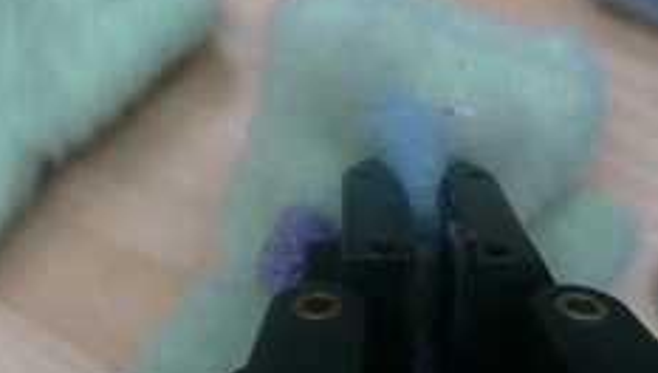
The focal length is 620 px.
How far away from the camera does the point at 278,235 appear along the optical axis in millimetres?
105

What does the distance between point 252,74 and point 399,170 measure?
62 mm

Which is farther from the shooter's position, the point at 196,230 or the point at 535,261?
the point at 196,230

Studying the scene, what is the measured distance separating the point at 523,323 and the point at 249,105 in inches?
3.56

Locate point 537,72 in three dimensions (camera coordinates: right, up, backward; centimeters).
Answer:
(3.6, 2.0, -10.5)

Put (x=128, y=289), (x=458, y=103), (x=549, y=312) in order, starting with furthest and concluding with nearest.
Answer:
(x=128, y=289)
(x=458, y=103)
(x=549, y=312)

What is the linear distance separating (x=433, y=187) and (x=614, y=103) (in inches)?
2.96

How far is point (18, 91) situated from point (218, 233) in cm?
4.8

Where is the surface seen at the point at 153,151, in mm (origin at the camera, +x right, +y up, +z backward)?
(-39, 8, -139)

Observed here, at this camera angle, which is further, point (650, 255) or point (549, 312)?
point (650, 255)

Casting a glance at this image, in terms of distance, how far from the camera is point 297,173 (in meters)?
0.107

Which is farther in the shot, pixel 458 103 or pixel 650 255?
pixel 650 255

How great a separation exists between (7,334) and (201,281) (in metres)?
0.042

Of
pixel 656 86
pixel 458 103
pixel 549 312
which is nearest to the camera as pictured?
pixel 549 312

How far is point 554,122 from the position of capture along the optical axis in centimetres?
10.5

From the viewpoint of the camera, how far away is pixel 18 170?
11.9 centimetres

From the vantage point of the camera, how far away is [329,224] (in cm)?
10.1

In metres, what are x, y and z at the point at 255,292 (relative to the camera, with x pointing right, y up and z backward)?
(-0.012, -0.018, -0.104)

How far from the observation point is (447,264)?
0.085 meters

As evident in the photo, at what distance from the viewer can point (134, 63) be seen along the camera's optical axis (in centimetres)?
12.9

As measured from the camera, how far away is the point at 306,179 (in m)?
0.106

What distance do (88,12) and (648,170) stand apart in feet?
0.425

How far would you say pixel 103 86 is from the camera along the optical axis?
0.415 feet
